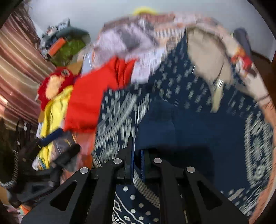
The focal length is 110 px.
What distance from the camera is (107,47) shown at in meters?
0.397

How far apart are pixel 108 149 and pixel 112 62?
289mm

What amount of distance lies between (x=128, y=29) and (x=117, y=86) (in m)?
0.340

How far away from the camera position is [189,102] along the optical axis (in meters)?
0.176

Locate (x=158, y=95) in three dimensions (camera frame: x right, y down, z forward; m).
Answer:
(0.049, -0.038, 0.214)

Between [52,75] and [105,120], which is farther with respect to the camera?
[52,75]

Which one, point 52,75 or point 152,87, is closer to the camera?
point 152,87

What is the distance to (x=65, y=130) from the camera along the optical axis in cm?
31.9

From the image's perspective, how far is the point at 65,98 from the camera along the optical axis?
418 millimetres

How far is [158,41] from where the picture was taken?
0.382m

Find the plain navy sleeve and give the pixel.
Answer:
(163,124)

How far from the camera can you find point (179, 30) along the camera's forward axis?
1.079ft

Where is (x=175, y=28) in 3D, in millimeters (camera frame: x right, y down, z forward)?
(186, -392, 345)

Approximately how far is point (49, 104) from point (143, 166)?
516 mm

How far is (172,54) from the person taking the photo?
239mm

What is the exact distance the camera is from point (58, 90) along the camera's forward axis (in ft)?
1.586

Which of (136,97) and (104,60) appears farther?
(104,60)

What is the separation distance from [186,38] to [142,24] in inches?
11.71
